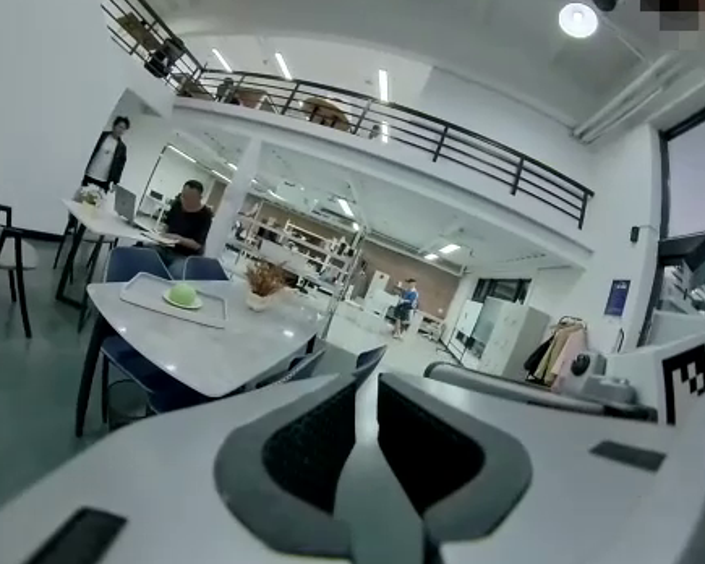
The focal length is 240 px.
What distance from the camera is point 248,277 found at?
3.772 ft

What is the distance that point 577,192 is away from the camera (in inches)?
113.36

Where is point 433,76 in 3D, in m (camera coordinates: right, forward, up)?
(1.381, 3.261, 3.546)

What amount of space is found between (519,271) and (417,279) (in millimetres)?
2541

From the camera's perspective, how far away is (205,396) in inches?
18.77

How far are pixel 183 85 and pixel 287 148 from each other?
300.7 centimetres

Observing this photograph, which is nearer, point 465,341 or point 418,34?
point 418,34

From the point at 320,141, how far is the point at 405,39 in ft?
7.73

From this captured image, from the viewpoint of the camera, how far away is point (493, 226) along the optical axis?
10.085ft

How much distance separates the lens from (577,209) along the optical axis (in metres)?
2.88

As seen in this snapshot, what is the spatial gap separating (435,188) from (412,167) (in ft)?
1.40

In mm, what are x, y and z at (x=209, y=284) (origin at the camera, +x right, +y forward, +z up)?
(-779, 1244, -23)

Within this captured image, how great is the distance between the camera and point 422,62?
3.14 m

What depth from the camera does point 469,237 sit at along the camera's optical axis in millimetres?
4419

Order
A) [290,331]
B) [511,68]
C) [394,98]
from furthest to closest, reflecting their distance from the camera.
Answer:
[394,98], [511,68], [290,331]

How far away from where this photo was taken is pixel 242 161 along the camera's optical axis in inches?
131.94

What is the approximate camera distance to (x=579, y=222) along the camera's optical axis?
2865mm

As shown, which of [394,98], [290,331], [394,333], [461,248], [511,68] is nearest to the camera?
[290,331]

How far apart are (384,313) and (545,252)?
13.126 feet

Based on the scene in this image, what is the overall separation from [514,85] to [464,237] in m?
2.94

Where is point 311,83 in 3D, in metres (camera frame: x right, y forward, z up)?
(-0.725, 3.327, 3.310)

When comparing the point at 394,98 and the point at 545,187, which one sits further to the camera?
the point at 394,98

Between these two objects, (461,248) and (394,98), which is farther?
(461,248)
